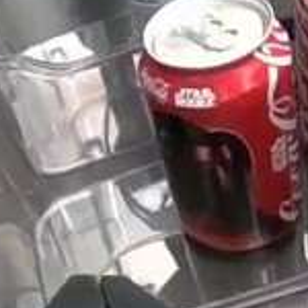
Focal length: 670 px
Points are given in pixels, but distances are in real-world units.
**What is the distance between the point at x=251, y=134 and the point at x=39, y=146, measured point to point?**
17.2 centimeters

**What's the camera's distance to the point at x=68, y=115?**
43.0 centimeters

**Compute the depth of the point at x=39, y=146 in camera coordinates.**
42.2 centimeters

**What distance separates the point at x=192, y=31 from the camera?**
29.1 centimeters

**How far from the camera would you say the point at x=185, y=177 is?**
31.9 centimeters

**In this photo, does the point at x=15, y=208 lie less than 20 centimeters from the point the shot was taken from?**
no

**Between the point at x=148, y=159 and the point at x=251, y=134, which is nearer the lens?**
the point at x=251, y=134

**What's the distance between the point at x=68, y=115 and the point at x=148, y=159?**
5.9 centimeters

